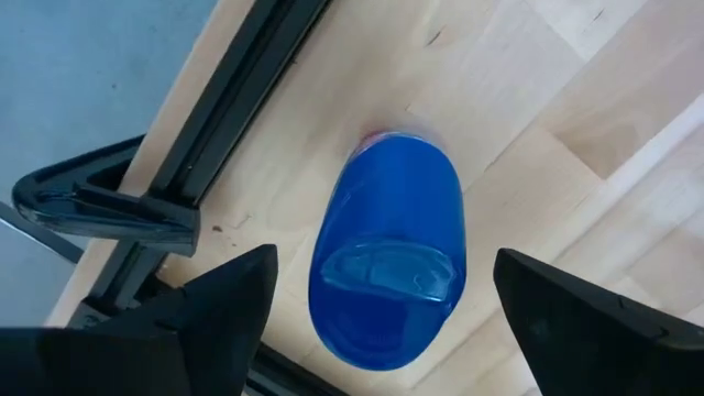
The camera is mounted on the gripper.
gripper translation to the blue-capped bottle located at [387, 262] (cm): left by 0, then up by 1, then back by 2
